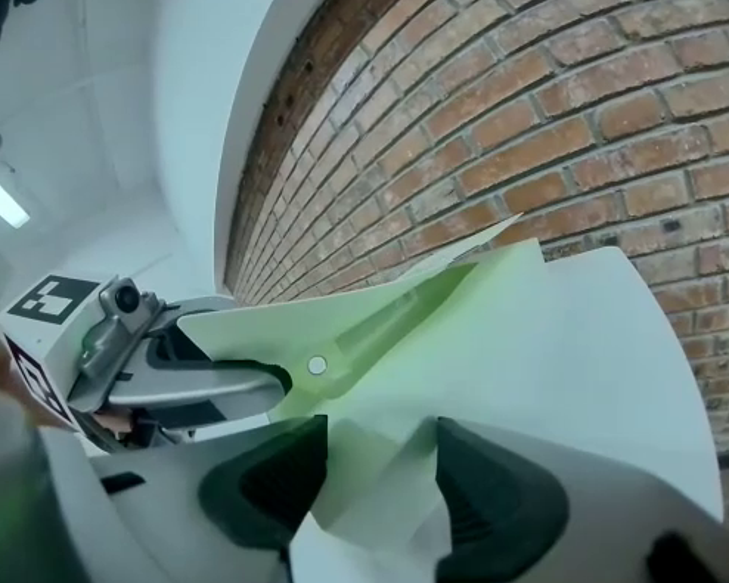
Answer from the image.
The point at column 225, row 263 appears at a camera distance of 179.2 cm.
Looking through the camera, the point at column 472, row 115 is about 29.7 cm away.
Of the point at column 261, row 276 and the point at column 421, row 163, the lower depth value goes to the point at column 421, row 163.
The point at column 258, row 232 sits 106.8 cm from the camera.
